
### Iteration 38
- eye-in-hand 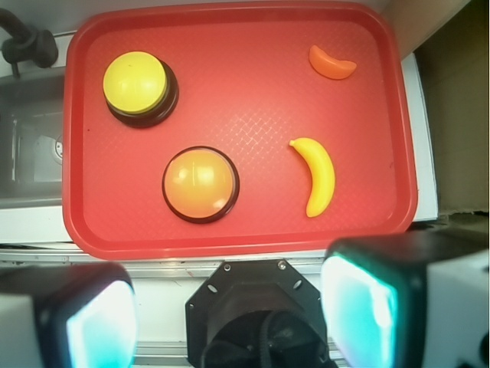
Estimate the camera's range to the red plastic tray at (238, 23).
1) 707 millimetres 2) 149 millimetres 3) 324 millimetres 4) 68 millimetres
3
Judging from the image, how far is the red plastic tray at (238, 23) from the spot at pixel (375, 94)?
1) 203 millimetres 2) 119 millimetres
1
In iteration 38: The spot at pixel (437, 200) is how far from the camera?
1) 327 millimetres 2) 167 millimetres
1
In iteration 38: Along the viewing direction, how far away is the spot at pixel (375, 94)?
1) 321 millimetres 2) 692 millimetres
1

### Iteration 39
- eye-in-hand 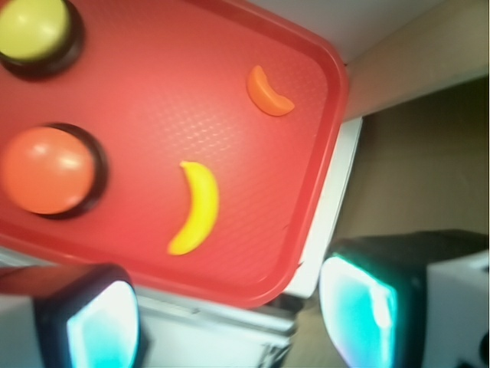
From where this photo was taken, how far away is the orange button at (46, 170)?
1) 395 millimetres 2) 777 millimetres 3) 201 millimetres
3
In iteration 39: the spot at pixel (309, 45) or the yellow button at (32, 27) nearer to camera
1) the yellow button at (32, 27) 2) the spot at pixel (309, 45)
1
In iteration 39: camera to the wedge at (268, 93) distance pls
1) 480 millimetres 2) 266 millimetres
2
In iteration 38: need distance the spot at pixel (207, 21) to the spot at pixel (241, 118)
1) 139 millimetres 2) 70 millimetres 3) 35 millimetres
1
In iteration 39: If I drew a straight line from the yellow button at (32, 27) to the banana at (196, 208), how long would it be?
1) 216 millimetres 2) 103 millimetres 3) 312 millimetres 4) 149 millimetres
1
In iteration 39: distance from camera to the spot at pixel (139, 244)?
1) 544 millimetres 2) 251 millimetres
2
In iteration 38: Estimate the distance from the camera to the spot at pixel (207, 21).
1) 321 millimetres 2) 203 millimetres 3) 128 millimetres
1
